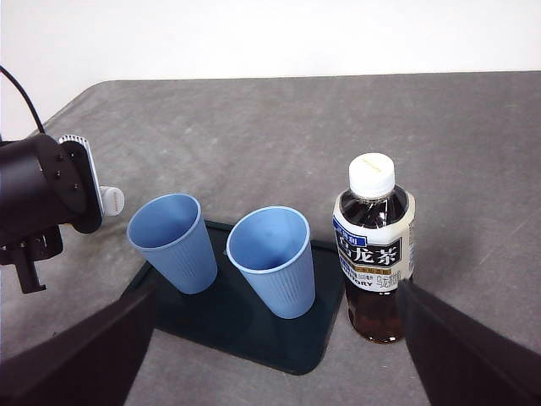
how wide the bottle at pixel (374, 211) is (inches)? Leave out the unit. 2.2
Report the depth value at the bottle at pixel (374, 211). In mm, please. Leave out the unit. 266
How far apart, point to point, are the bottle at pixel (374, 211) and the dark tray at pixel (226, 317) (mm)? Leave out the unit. 242
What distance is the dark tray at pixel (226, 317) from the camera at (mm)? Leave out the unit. 432
